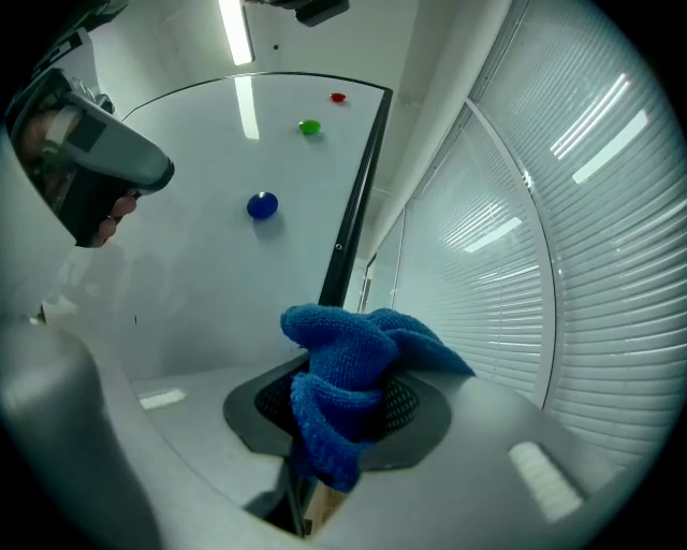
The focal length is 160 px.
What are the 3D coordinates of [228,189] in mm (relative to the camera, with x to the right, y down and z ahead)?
(-132, -95, 151)

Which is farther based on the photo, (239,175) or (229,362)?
(239,175)

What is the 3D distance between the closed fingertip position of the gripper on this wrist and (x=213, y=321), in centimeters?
10.8

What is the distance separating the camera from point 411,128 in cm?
141.5

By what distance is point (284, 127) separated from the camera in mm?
190

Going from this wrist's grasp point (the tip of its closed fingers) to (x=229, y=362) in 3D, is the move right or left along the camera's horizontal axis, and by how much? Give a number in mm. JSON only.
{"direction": "left", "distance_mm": 89}

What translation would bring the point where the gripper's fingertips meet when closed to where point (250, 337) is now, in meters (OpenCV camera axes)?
(-0.070, 0.001, 0.012)

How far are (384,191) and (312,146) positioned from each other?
249.2 centimetres

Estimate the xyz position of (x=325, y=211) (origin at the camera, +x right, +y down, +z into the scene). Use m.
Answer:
(-0.018, -0.061, 0.154)

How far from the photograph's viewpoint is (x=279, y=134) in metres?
0.184

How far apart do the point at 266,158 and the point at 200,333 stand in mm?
209

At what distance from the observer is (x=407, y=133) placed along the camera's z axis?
1490mm

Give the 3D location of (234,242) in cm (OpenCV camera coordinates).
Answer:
(-10.4, -2.9, 13.7)

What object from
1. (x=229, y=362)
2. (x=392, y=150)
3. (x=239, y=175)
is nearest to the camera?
(x=229, y=362)

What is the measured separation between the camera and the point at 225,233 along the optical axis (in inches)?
5.43

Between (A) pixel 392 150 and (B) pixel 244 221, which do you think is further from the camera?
(A) pixel 392 150

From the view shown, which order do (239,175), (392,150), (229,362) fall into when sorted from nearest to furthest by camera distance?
(229,362), (239,175), (392,150)

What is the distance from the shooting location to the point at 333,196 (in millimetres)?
160

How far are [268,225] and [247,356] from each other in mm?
119

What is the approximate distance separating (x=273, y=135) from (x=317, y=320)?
0.856 feet

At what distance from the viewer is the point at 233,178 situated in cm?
15.5

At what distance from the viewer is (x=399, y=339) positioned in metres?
0.078

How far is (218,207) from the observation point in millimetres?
144

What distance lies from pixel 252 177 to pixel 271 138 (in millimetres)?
85

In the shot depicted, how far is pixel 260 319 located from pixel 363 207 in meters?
0.141

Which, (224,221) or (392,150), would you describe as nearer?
(224,221)
